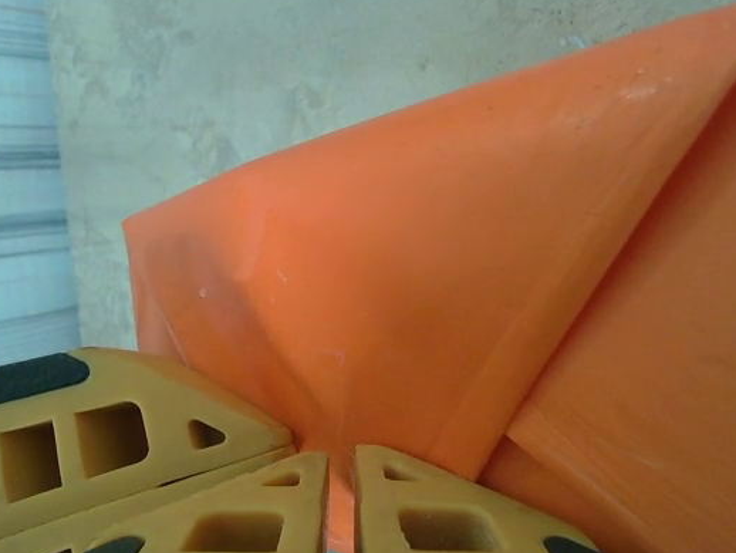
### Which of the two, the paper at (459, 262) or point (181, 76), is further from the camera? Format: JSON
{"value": "point (181, 76)"}

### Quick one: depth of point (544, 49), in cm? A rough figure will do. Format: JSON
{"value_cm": 21}

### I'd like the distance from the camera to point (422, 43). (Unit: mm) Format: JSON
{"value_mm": 249}

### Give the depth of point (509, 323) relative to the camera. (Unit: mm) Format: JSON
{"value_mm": 65}

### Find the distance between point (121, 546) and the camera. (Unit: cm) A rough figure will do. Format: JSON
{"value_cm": 6}

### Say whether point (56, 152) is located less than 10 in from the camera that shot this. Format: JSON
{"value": false}

